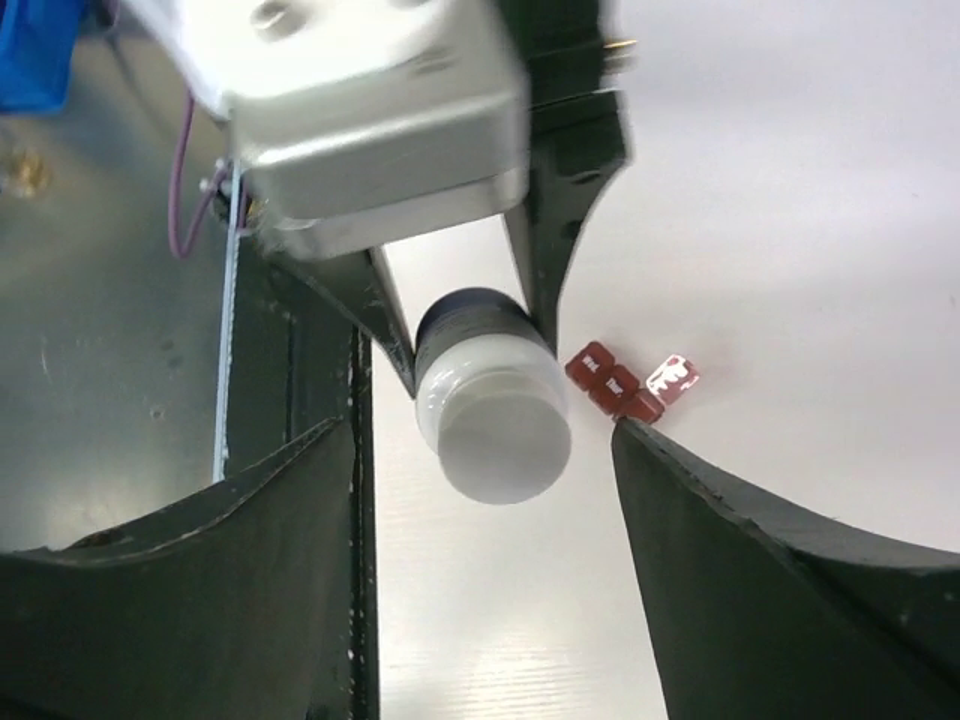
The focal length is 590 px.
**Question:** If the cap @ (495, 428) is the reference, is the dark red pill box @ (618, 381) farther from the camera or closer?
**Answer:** Farther.

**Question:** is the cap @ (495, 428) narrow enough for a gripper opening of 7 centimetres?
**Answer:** Yep.

